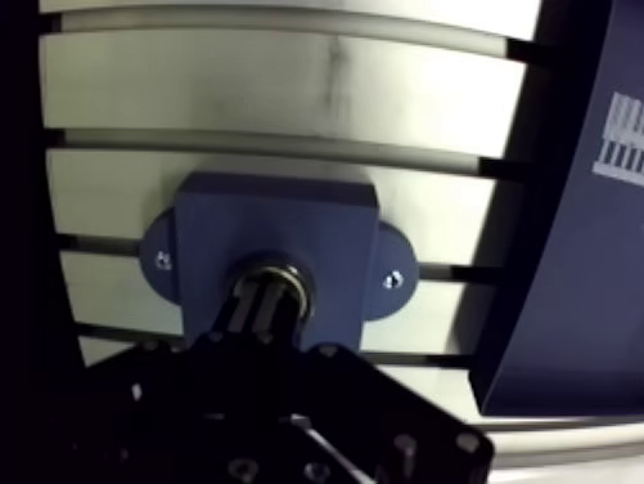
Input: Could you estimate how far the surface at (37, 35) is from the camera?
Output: Its depth is about 17 cm.
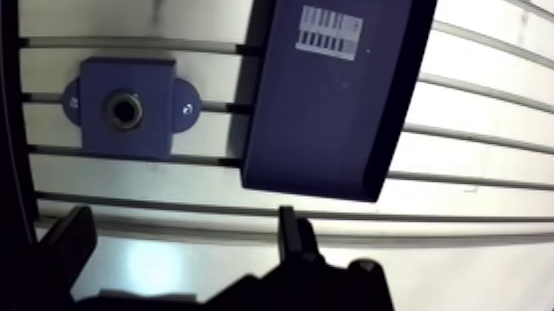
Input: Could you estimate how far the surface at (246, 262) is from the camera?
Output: Its depth is about 37 cm.
